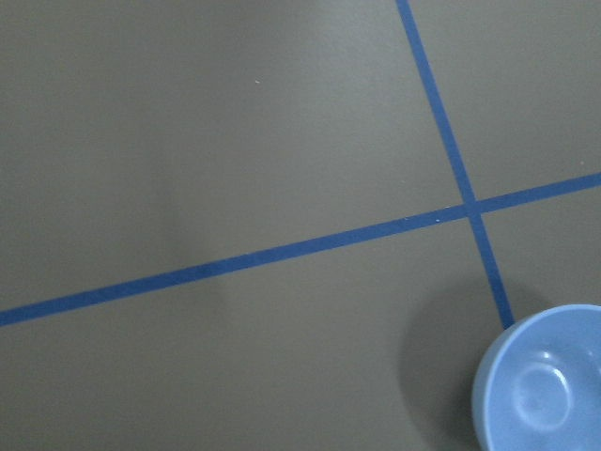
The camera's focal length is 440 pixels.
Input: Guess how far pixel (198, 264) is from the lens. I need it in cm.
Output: approximately 30.5 cm
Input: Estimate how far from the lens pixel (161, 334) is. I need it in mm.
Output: approximately 295 mm
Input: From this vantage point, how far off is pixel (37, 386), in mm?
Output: approximately 284 mm
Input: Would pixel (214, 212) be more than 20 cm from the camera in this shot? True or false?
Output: true
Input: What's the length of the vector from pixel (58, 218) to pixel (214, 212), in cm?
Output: approximately 10.7 cm
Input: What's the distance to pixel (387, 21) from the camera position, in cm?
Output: approximately 34.6 cm
